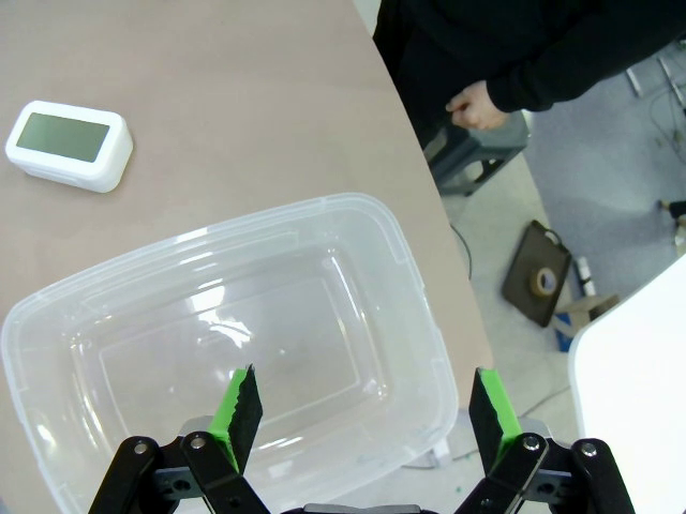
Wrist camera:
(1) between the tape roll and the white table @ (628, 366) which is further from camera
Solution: The tape roll
